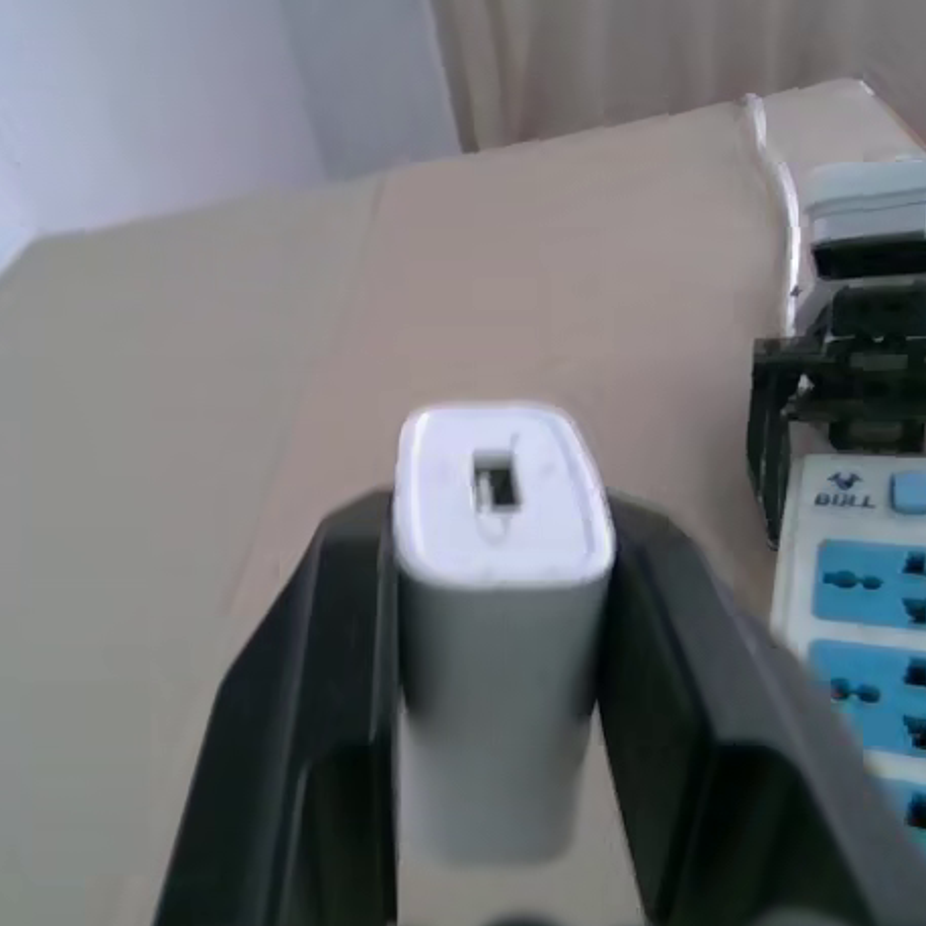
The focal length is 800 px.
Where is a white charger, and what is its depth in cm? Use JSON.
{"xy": [499, 614], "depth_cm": 7.6}
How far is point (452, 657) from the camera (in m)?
0.08
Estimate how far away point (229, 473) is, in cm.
44.4
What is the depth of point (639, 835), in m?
0.07
